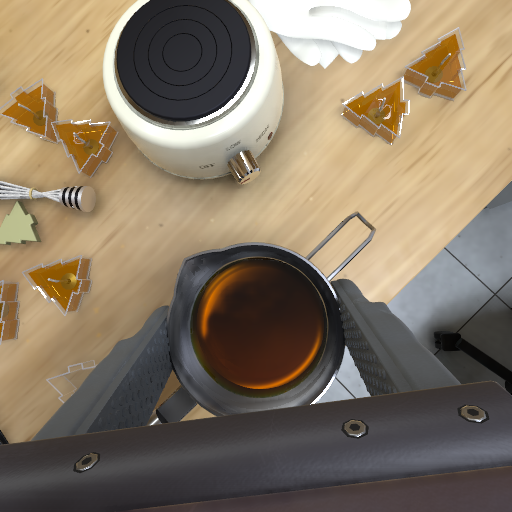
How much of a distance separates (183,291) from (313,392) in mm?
77

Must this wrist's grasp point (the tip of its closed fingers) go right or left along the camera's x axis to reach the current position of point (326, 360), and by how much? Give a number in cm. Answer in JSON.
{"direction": "right", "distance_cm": 3.5}

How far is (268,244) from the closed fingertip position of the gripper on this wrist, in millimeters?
42

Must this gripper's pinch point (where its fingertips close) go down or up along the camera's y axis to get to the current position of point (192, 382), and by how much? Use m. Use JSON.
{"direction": "down", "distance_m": 0.030}

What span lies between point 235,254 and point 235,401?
74 mm

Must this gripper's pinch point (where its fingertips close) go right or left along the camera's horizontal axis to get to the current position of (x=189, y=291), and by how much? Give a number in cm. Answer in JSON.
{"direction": "left", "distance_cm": 3.3}

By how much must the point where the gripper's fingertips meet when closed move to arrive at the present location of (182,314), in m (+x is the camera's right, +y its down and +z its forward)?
(-0.037, -0.001, -0.007)

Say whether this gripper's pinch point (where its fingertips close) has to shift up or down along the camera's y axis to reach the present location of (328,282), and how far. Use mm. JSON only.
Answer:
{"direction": "up", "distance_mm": 18}

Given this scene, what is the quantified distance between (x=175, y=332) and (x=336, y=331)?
0.077 metres

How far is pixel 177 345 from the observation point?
0.553 feet

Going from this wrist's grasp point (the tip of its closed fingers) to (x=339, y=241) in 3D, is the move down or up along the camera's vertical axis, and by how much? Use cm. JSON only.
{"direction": "up", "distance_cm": 4.1}

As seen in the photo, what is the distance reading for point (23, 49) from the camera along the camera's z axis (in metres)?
0.287

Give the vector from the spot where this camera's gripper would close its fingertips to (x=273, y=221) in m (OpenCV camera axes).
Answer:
(0.013, -0.056, 0.076)

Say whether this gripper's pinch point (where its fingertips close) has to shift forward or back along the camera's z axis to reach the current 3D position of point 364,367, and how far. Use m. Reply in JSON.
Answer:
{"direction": "back", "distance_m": 0.062}

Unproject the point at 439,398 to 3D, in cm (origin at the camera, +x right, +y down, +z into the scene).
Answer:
(3.5, 2.7, 6.6)

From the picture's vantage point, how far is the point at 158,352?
0.149 metres

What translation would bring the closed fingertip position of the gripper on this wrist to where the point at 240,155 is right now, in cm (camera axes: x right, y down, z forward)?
(-1.0, -9.7, 4.5)

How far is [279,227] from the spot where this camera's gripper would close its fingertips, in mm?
93

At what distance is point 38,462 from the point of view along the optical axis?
2.65 inches

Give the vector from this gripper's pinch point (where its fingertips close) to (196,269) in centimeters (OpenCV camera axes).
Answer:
(-2.9, -2.4, -1.1)
